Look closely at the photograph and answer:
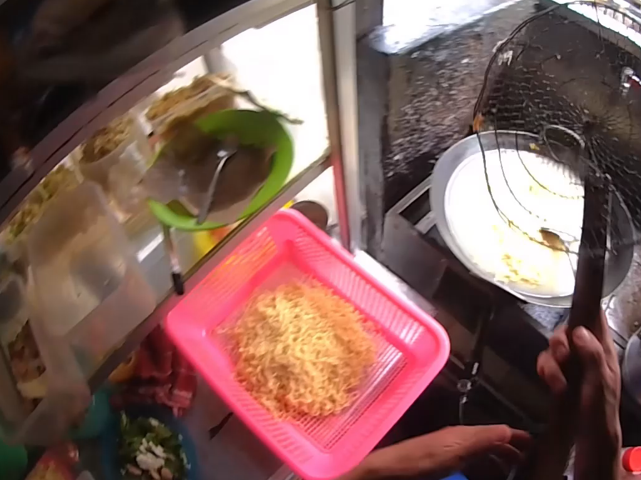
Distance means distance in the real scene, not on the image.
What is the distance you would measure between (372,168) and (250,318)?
417 mm

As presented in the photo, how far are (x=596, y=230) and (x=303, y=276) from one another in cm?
51.7

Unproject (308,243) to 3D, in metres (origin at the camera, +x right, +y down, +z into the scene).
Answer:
(-0.021, 0.006, 0.677)

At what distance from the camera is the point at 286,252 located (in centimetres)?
72.8

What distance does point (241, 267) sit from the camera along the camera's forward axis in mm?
680

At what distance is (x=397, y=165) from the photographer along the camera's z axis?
0.81 metres

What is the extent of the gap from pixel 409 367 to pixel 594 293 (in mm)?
350

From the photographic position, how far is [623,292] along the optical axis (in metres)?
0.67

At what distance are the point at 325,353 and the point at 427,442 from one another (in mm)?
288

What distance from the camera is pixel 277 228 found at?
2.362ft

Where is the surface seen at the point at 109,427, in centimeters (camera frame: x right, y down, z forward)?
(-42.1, 34.4, 59.2)

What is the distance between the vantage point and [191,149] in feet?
1.76

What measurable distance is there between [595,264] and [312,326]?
1.430 ft

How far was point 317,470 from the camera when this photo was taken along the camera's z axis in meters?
0.46

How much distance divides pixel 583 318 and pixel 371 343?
14.97 inches

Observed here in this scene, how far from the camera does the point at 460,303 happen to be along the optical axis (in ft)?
2.79

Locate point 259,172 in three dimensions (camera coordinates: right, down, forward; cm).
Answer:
(-8.7, -9.5, 53.2)

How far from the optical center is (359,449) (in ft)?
1.58
